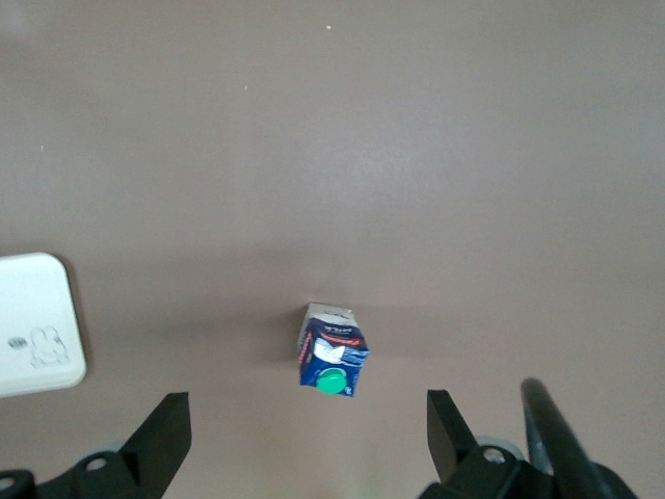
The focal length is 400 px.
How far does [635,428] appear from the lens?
731 mm

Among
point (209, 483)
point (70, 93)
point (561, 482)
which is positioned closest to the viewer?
point (561, 482)

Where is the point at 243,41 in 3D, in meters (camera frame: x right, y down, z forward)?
(-0.138, -0.318, 0.604)

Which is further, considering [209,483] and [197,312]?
[209,483]

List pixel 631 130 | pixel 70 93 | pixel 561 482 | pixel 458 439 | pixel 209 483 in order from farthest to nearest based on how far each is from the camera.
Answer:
pixel 209 483, pixel 631 130, pixel 70 93, pixel 458 439, pixel 561 482

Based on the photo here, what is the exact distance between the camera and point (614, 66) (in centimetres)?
63.6

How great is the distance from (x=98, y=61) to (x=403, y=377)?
69.8 cm

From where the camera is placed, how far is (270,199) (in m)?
0.64

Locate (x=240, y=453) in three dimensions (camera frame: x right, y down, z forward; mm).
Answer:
(-165, 355, 699)

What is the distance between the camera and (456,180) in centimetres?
65.0

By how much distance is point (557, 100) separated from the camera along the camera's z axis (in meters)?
0.64

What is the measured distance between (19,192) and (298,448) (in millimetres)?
617

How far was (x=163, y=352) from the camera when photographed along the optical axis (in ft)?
2.18

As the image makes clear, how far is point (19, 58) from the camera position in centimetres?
59.3

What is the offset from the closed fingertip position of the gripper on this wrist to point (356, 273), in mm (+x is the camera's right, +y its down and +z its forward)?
(47, -22, 500)

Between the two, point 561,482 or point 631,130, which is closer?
point 561,482

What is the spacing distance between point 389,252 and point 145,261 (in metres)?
0.39

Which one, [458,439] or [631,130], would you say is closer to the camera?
[458,439]

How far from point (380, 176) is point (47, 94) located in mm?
523

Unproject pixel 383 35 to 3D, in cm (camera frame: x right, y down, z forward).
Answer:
(7.5, -33.0, 61.3)

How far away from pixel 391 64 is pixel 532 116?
242 millimetres

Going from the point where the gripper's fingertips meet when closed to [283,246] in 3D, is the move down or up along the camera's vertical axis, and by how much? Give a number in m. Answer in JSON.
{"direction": "up", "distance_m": 0.067}

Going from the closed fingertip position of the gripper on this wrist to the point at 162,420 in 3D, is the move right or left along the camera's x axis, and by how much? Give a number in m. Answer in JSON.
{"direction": "left", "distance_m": 0.047}

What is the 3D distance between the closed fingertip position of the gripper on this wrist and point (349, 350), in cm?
29.4

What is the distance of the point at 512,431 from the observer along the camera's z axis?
0.72 m

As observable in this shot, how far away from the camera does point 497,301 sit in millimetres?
682

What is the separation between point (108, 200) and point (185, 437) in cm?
58.4
